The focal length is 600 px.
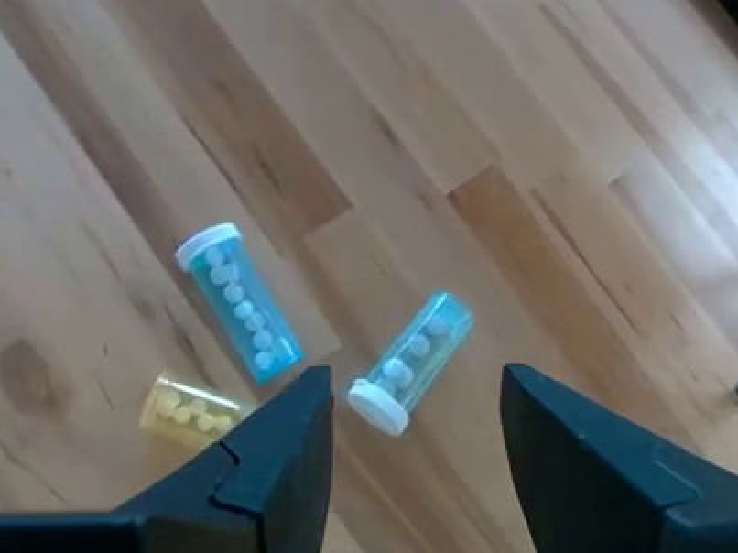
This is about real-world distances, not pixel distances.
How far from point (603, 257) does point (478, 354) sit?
0.10 meters

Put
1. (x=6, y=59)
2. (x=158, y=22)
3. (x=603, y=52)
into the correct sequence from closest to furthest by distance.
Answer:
(x=6, y=59) < (x=158, y=22) < (x=603, y=52)

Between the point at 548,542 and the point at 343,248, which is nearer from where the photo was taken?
the point at 548,542

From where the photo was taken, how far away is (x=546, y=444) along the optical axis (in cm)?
8.4

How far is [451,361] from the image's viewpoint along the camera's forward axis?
0.27 metres

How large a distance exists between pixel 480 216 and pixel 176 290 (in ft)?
0.49

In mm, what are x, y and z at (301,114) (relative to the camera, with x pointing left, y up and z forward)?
(33, 79, 290)

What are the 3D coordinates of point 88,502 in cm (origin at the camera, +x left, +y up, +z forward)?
(10.2, -8.2, 21.3)

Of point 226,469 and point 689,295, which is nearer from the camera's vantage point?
point 226,469

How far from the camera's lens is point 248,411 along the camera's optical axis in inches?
9.42

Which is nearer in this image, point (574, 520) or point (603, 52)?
point (574, 520)

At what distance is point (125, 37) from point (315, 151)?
0.336 feet

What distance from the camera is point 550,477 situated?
84mm

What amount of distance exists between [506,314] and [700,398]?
4.54 inches

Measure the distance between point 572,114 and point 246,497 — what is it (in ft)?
1.08

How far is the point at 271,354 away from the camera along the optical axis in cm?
24.4

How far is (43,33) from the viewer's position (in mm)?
266

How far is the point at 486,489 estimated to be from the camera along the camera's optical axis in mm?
257

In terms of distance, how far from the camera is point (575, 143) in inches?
13.13

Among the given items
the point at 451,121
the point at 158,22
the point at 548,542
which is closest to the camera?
the point at 548,542

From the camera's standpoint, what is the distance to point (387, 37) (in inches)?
12.61

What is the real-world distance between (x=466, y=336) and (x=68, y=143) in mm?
194

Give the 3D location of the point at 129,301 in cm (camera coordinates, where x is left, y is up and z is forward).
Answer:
(9.7, -1.0, 24.0)
